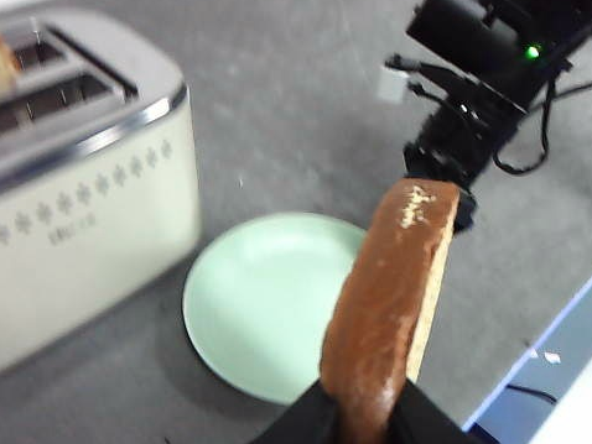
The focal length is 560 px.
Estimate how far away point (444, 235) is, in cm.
12.0
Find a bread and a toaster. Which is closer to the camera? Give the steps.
Bread: pixel (379, 327), depth ≈ 10.4 cm
Toaster: pixel (78, 188), depth ≈ 35.8 cm
Comparison: 10.4 < 35.8
Answer: bread
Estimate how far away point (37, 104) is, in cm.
35.9
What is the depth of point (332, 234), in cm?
54.7
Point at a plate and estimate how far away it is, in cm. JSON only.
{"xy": [263, 286], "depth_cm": 51.4}
